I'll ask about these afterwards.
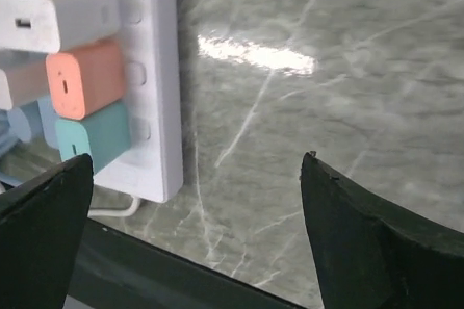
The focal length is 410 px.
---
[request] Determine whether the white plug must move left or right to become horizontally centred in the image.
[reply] right
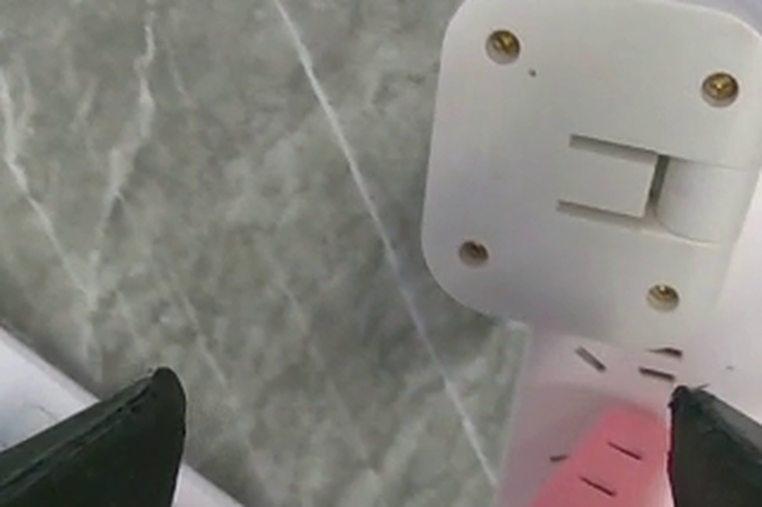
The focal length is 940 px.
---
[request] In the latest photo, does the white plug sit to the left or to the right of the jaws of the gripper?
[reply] right
